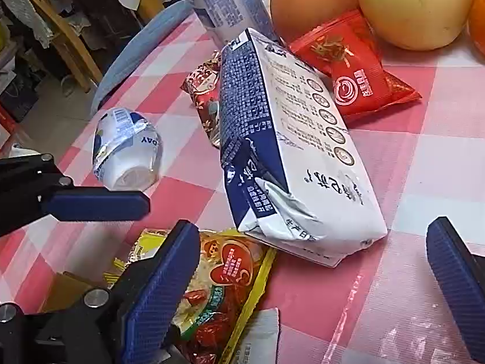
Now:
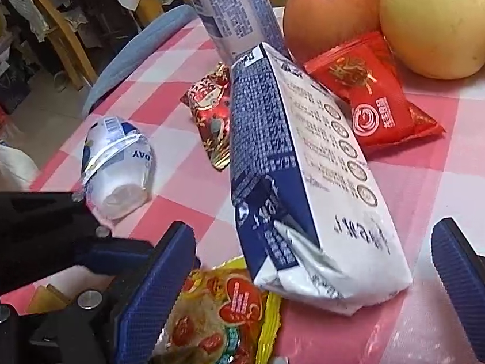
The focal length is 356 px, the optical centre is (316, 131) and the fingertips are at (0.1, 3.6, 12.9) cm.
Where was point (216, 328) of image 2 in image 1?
[204, 285]
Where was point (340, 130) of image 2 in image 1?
[321, 101]
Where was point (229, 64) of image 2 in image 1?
[221, 50]
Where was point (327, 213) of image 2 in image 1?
[299, 167]
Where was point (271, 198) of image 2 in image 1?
[252, 158]
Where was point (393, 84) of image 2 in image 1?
[370, 57]
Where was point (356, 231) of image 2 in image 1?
[327, 183]
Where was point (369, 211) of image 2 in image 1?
[345, 169]
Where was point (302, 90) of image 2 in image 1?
[285, 67]
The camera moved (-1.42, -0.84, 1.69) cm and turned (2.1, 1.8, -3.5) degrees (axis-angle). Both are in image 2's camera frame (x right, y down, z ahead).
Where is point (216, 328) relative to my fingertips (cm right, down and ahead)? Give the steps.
Same point in image 1: (204, 285)
Lens distortion: too large to triangulate
Depth by eye ≈ 12.0 cm
Right of the camera ≈ -3.9 cm
Down from the camera ≈ 7.7 cm
Offset = (right, down, depth) - fingertips = (-3.9, 7.7, 12.0) - (0.1, 3.6, 12.9) = (-4.0, 4.1, -0.9) cm
Is that point where the fingertips would close? no
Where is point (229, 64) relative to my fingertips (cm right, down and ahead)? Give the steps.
Same point in image 1: (221, 50)
Lens distortion: too large to triangulate
Depth by eye ≈ 25.7 cm
Right of the camera ≈ -6.5 cm
Down from the camera ≈ -5.1 cm
Offset = (right, down, depth) - fingertips = (-6.5, -5.1, 25.7) - (0.1, 3.6, 12.9) = (-6.6, -8.7, 12.8) cm
Is that point where the fingertips would close? no
